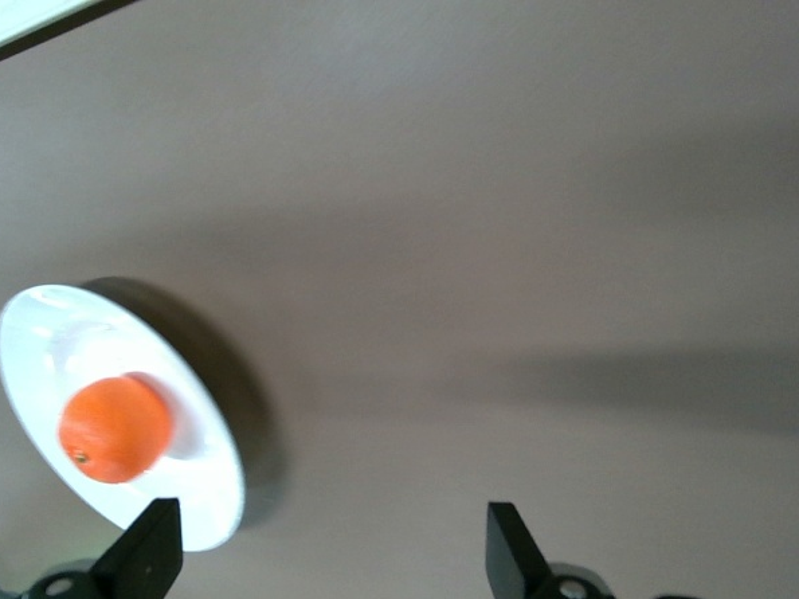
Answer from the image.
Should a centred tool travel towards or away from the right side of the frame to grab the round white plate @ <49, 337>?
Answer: away from
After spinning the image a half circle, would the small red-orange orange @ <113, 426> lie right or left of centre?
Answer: right
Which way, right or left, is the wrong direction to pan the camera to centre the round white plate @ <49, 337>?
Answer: right
